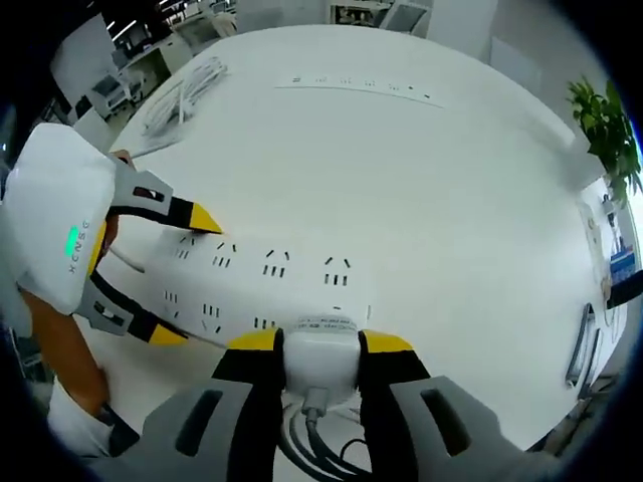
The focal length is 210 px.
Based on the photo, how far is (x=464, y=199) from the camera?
20.5 cm

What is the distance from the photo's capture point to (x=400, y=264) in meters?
0.181

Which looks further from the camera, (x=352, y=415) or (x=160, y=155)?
(x=160, y=155)

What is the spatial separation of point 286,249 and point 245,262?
0.038 meters

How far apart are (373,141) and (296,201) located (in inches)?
4.88

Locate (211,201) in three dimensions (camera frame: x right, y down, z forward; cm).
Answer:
(-12.2, -4.5, 21.2)

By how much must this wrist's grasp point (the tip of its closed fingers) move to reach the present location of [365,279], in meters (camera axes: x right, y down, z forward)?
(0.026, -0.023, 0.047)

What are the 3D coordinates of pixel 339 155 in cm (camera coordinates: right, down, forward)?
(2.0, -9.8, 22.7)

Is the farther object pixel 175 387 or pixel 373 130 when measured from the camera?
pixel 373 130

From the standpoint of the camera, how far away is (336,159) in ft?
0.738

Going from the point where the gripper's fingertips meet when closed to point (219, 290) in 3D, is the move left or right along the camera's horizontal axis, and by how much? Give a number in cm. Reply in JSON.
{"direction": "left", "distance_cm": 9.8}

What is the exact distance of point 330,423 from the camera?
5.22 inches

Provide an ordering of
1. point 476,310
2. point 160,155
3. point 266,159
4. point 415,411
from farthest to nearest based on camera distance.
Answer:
point 160,155 > point 266,159 > point 476,310 > point 415,411

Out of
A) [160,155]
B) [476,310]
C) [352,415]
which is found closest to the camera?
[352,415]

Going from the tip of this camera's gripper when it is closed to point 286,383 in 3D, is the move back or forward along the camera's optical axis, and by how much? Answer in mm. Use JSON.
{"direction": "back", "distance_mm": 40}

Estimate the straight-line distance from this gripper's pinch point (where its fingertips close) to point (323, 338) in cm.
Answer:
4.1

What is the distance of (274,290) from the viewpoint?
0.165 metres

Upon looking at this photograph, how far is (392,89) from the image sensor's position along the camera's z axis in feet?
0.930

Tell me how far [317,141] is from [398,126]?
0.379 feet

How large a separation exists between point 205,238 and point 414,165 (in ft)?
0.777

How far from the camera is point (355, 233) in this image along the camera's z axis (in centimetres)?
19.2

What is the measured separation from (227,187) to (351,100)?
0.219m

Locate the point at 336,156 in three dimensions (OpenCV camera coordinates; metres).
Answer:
(0.017, -0.096, 0.227)

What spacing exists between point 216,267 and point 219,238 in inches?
1.28

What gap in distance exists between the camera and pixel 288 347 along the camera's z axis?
0.289 ft

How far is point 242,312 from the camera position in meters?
0.164

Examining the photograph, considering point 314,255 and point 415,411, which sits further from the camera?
point 314,255
